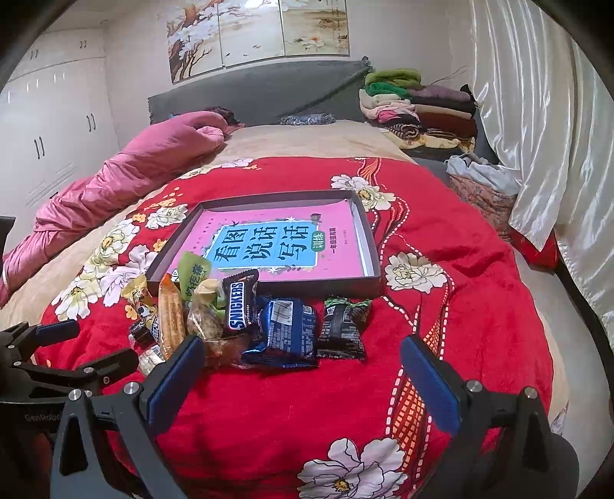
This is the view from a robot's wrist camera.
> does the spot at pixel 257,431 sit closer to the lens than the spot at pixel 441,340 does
Yep.
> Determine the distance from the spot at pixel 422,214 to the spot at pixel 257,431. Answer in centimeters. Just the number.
38.5
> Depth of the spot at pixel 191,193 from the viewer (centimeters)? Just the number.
53.8
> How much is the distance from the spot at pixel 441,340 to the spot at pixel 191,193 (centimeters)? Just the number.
60.9
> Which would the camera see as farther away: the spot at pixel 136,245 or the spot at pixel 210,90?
spot at pixel 210,90
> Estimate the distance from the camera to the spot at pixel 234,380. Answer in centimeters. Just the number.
19.7
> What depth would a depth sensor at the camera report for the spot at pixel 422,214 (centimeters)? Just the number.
35.7
